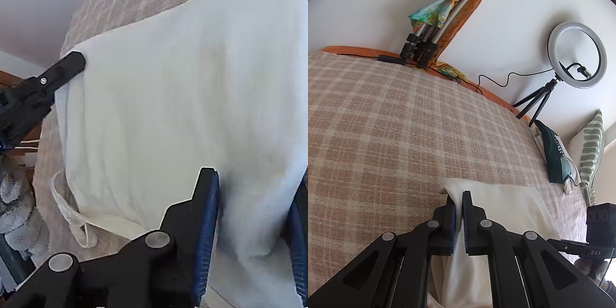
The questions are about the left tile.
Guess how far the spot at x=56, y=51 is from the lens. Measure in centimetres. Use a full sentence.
Relative to the camera, the spot at x=56, y=51 sits at a depth of 137.0 centimetres.

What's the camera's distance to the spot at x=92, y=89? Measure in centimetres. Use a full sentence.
The range from the camera to the spot at x=92, y=89 is 24.7 centimetres.

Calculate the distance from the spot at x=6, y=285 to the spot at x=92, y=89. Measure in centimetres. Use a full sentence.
The distance separating the spot at x=6, y=285 and the spot at x=92, y=89 is roughly 19.5 centimetres.

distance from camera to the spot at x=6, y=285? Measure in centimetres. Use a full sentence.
The distance from the camera to the spot at x=6, y=285 comes out to 25.3 centimetres.

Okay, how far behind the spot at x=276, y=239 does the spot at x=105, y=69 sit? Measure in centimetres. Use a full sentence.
The range offset of the spot at x=105, y=69 beyond the spot at x=276, y=239 is 13.1 centimetres.

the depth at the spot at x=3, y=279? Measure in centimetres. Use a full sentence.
The spot at x=3, y=279 sits 25.3 centimetres from the camera.

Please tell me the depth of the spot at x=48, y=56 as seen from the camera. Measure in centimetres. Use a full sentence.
The z-distance from the camera to the spot at x=48, y=56 is 146.7 centimetres.

